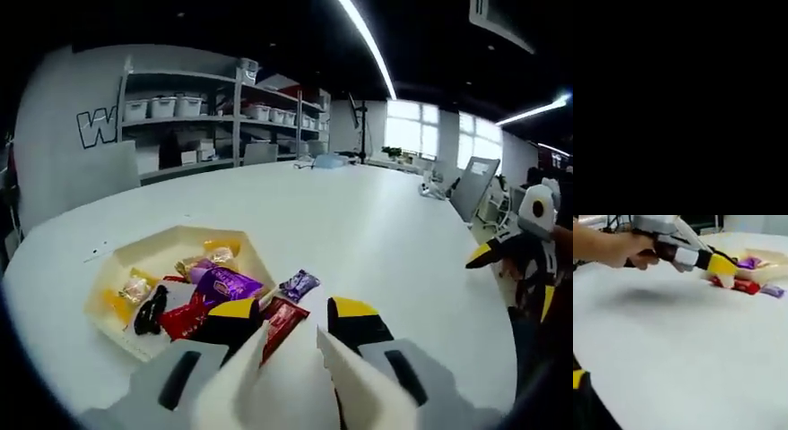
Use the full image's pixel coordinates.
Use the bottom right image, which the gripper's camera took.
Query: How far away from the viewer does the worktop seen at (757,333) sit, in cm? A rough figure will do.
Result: Approx. 21 centimetres.
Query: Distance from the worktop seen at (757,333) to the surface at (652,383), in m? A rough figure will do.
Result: Approx. 0.13 metres.
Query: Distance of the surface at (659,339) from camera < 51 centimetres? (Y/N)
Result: Y.
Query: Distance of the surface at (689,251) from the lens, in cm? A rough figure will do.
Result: Approx. 26 centimetres.
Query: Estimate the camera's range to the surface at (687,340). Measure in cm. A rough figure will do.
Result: Approx. 22 centimetres.
